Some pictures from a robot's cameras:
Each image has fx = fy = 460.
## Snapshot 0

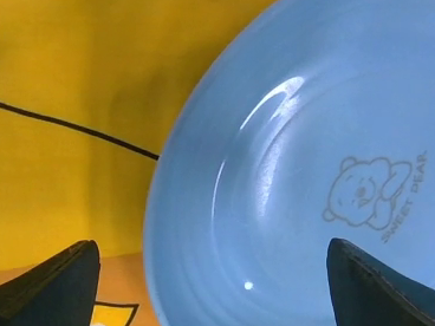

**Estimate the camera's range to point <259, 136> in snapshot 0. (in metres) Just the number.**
0.172

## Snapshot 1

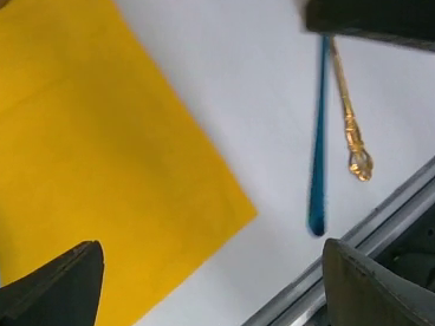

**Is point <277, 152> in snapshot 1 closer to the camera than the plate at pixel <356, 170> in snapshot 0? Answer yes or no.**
no

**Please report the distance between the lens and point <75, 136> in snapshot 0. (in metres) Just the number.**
0.158

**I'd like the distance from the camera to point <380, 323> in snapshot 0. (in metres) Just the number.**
0.099

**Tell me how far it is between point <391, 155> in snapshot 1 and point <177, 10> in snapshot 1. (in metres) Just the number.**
0.245

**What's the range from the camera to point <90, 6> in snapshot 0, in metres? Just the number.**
0.144

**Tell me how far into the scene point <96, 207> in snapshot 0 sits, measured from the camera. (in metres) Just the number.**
0.170

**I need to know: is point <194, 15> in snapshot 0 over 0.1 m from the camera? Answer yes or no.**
yes

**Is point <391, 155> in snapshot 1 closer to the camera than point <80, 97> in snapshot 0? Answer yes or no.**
no

